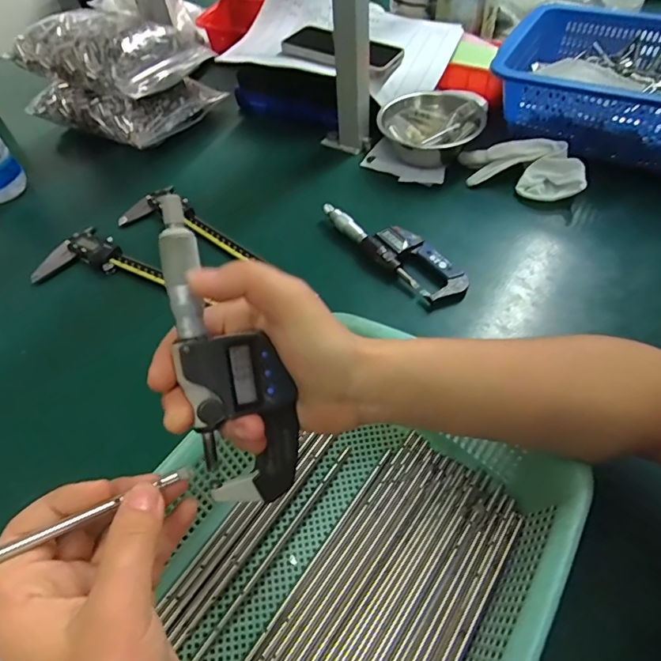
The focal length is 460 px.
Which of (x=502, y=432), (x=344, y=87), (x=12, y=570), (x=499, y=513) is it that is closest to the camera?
(x=12, y=570)

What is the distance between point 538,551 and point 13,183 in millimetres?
746

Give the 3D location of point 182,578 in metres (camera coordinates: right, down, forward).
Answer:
(-0.097, 0.163, 0.299)

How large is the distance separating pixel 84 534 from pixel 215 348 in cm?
10.2

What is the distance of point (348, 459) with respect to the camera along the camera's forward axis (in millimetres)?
350

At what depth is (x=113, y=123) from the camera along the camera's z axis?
0.63 metres

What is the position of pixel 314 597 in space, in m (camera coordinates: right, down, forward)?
(-0.011, 0.173, 0.296)

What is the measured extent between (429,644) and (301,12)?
800 mm

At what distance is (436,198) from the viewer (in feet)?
1.75

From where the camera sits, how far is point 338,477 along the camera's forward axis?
346 mm

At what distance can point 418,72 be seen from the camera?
2.041 feet

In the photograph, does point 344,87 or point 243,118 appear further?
point 243,118

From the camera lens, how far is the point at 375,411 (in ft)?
0.76

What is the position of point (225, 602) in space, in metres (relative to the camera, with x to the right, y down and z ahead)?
(-0.069, 0.178, 0.300)

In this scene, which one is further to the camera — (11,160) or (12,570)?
(11,160)

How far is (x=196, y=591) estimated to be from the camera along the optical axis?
295mm

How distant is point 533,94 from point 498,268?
22.6cm

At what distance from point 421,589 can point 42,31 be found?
30.92 inches

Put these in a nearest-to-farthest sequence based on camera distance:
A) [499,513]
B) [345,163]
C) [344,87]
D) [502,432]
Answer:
[502,432] → [499,513] → [344,87] → [345,163]

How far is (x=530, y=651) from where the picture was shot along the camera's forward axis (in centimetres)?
21.7

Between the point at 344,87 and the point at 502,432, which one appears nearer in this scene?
the point at 502,432

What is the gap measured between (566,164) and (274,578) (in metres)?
0.52

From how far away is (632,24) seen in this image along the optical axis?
627mm
